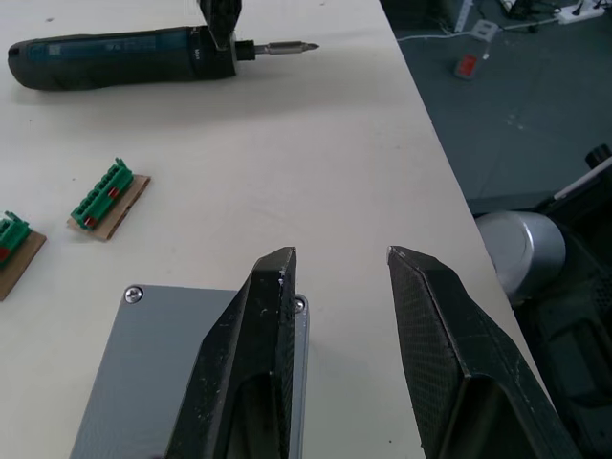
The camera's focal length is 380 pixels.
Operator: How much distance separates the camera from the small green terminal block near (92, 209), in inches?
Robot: Depth: 8.9 inches.
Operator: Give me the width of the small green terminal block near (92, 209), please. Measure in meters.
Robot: My estimate is 0.014 meters.
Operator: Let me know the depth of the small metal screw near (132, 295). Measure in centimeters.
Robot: About 15.2 centimeters from the camera.
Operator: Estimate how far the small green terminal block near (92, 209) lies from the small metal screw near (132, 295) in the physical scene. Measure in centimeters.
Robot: Around 10.1 centimeters, point to point.
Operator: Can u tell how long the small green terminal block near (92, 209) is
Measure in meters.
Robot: I'd say 0.045 meters.
